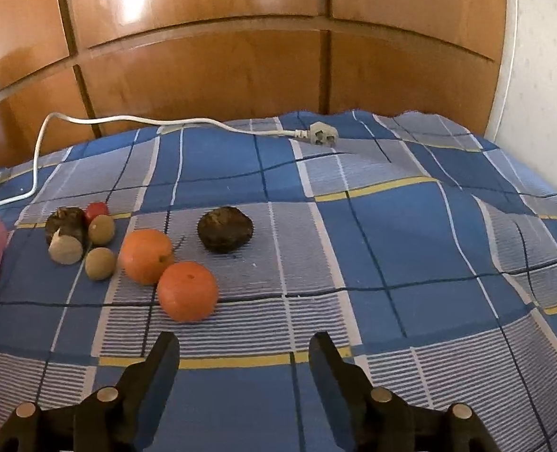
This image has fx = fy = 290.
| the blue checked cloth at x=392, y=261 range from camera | 22cm |
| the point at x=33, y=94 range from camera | 33cm |
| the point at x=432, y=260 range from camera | 22cm |
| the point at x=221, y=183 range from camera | 30cm |
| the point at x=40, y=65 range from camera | 30cm |
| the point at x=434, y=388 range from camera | 14cm |
